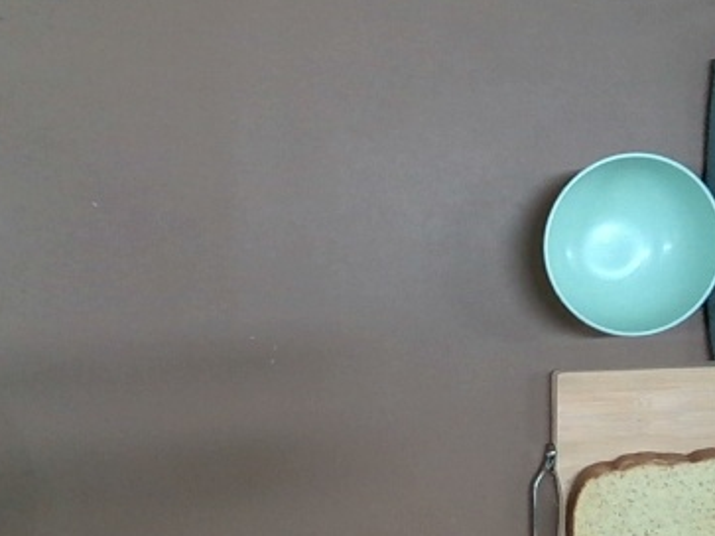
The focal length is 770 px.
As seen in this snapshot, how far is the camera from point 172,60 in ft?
1.993

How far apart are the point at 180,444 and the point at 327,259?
191 mm

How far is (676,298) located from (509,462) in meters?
0.182

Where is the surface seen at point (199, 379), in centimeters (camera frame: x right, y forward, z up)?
(-12.6, 60.8, -9.0)

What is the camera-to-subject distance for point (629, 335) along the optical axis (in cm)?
55.6

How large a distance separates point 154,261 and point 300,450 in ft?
0.626

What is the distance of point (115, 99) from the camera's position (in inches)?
23.92

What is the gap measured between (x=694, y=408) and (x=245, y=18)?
47.0 cm

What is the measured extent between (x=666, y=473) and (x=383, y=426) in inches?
9.06

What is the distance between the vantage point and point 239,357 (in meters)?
0.608

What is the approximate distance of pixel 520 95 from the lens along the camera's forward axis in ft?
1.994

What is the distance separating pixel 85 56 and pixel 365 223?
0.255 m

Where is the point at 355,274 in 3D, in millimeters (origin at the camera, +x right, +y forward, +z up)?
(-1, 608, -6)

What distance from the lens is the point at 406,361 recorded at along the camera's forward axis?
60.9 centimetres

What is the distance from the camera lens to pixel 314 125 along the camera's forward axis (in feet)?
1.994

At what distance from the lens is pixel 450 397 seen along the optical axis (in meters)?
0.609

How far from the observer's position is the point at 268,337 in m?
0.608

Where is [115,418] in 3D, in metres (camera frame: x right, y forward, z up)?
(-0.195, 0.608, -0.122)
